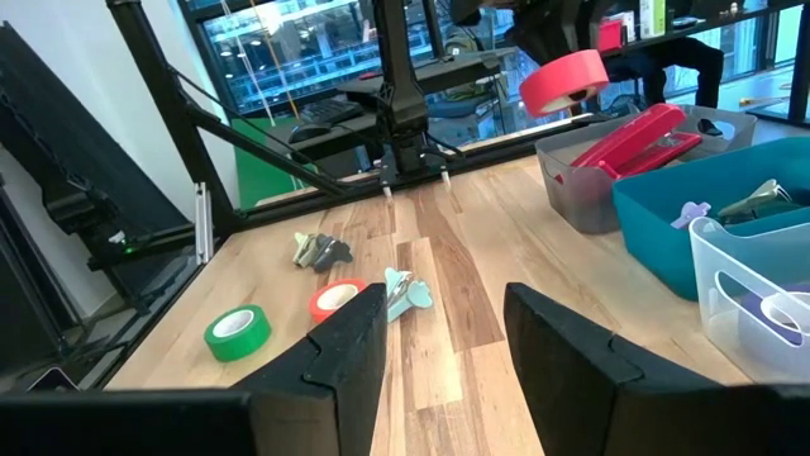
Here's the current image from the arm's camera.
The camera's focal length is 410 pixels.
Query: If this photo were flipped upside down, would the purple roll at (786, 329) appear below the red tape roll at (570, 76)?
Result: No.
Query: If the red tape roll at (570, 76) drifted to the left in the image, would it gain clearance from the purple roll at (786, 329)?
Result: Yes.
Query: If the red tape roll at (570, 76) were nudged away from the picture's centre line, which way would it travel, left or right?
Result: Right.
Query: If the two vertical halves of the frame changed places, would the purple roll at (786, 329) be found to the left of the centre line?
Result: Yes.
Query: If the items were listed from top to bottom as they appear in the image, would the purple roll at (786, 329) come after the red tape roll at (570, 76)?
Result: Yes.
